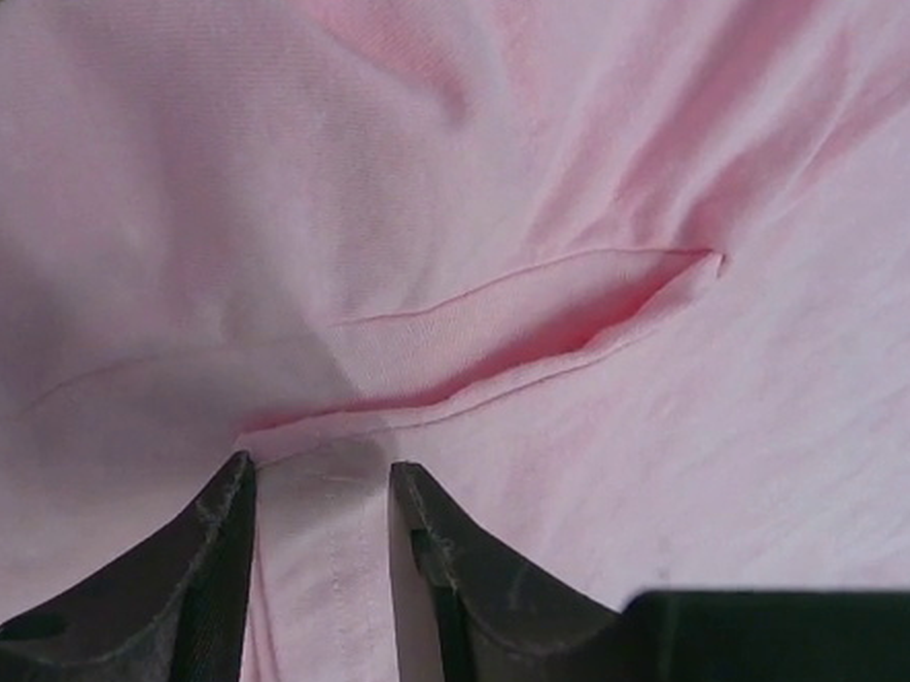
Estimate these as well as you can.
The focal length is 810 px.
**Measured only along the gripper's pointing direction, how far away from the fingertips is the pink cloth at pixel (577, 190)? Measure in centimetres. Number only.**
4

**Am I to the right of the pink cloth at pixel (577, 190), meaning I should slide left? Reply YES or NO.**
NO.

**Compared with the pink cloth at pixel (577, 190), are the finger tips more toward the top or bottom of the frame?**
Bottom.

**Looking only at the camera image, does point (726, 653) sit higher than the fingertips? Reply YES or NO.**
NO.

